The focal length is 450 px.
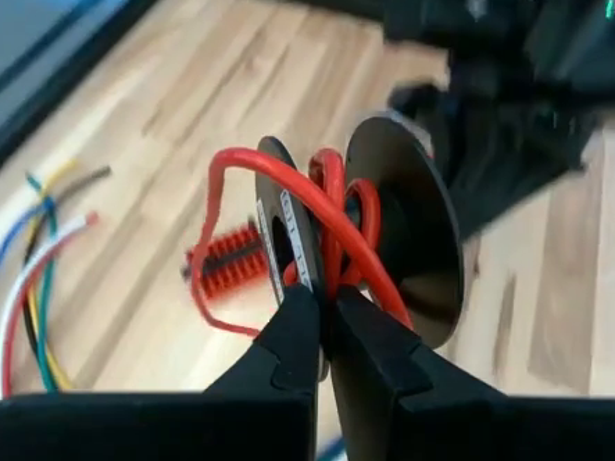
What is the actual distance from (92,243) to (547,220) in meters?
0.405

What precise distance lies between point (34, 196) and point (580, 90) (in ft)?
1.381

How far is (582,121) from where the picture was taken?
0.202 metres

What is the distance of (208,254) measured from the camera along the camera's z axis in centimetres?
35.6

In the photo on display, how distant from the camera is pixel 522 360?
13.77 inches

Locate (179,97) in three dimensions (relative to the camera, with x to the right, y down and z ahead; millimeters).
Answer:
(-139, -143, 475)

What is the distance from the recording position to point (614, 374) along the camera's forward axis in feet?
1.145

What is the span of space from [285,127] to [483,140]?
0.269m

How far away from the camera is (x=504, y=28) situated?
205 mm

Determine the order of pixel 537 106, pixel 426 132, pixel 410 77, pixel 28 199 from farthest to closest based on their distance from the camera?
pixel 410 77, pixel 28 199, pixel 426 132, pixel 537 106

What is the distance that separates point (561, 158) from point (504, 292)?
19.0 cm

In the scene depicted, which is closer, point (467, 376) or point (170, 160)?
point (467, 376)

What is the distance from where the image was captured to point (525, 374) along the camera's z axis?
0.345m

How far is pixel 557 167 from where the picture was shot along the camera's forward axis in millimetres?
221

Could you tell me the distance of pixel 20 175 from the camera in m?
0.409

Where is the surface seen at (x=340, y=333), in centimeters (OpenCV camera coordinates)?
(0.6, 1.9, 8.5)

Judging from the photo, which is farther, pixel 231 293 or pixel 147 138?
pixel 147 138

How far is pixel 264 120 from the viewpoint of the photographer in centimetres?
46.4

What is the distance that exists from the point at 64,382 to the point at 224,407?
34.2 cm

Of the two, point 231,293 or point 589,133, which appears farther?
point 231,293

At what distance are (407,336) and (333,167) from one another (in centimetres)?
5.3

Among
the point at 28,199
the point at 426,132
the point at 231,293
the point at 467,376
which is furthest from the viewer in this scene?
the point at 28,199

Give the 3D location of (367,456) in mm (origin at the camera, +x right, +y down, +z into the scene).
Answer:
(9, 36, 72)
